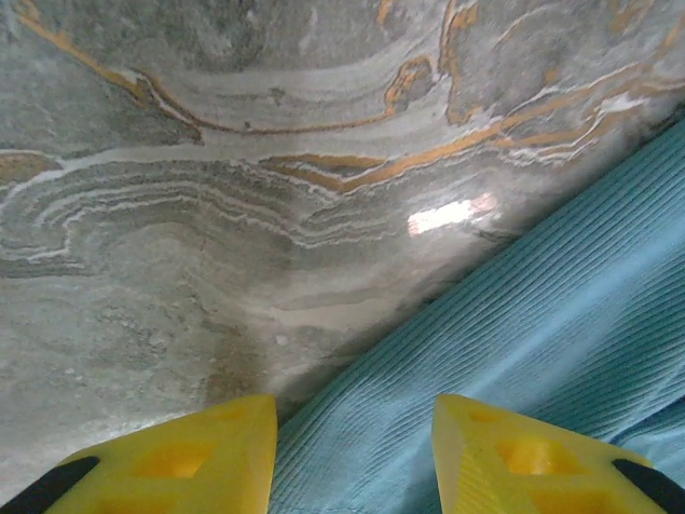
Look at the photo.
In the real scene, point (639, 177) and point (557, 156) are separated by 2.0 cm, point to point.
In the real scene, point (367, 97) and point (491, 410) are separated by 6.1 cm, point to point.
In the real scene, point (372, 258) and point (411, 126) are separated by 2.7 cm, point to point.
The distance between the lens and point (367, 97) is 7.0 cm.
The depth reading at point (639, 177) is 8.9 cm.
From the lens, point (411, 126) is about 7.5 cm away.
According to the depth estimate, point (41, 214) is 6.6 cm from the camera.
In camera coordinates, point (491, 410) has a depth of 7.9 cm.
